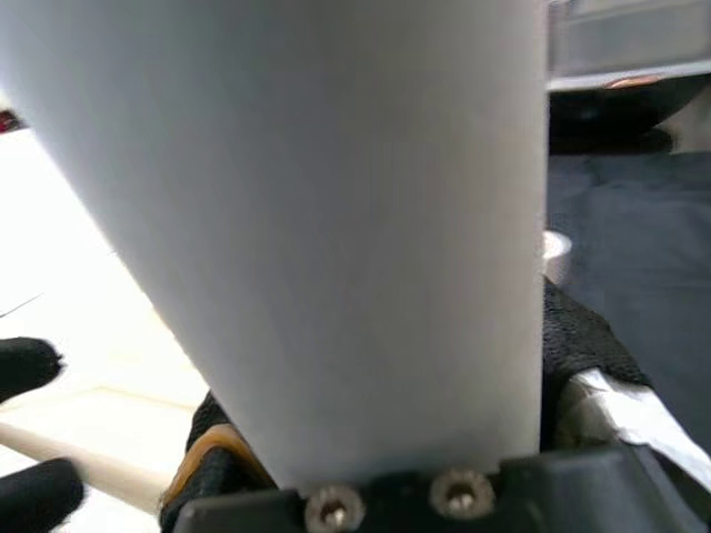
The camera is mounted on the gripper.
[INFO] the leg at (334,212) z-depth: 0.043 m
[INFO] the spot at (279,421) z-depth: 0.062 m
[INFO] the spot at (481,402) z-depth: 0.062 m
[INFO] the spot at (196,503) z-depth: 0.062 m
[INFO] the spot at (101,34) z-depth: 0.036 m
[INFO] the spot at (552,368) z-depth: 0.064 m
